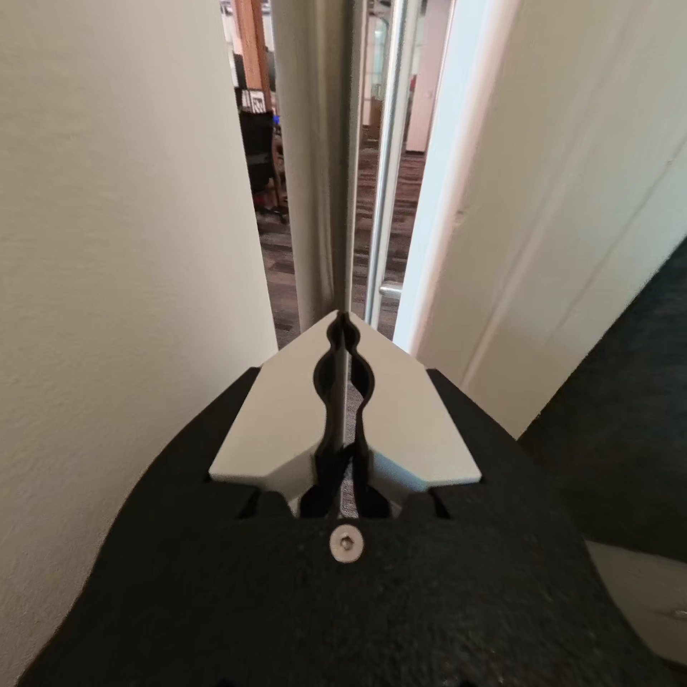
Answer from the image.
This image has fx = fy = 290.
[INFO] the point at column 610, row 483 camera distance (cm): 30.4
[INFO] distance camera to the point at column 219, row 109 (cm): 11.1
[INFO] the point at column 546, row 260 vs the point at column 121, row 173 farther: point at column 546, row 260
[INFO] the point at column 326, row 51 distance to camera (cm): 8.3
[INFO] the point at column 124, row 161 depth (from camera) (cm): 7.5
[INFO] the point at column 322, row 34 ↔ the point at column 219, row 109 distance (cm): 5.2
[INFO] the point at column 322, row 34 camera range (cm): 8.1
